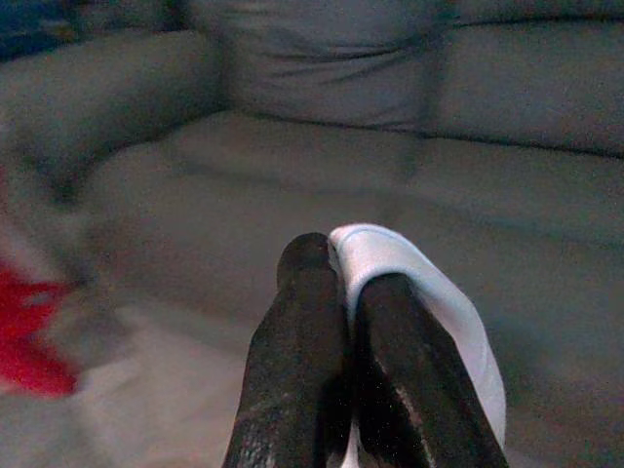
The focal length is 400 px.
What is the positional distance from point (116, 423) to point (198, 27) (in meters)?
0.946

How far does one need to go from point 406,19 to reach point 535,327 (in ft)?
2.269

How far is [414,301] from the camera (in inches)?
2.63

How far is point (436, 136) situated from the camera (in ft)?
2.852

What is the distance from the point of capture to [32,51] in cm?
95.5

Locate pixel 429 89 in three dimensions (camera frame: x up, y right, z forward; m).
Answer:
(0.321, 0.256, 0.864)

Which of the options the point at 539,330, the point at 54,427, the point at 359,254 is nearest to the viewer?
the point at 359,254

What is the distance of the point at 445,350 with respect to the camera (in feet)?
0.197

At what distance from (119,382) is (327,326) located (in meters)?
0.945

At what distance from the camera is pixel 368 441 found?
0.215 ft

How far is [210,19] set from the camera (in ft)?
3.195

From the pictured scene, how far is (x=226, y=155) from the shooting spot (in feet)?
2.562

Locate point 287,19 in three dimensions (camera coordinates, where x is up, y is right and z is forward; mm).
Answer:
(479, -60, 870)

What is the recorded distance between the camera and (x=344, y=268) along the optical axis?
79 millimetres

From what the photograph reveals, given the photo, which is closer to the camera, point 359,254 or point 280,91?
point 359,254

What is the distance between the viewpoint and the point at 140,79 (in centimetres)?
80.3

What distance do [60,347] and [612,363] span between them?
3.445ft

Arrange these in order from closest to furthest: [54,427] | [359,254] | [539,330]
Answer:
1. [359,254]
2. [539,330]
3. [54,427]

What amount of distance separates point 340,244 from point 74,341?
1.044 metres

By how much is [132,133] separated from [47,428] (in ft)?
2.086

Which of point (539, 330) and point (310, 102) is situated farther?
point (310, 102)

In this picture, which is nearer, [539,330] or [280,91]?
[539,330]

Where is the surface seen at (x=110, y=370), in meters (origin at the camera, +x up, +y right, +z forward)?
(-0.304, -0.451, 0.865)
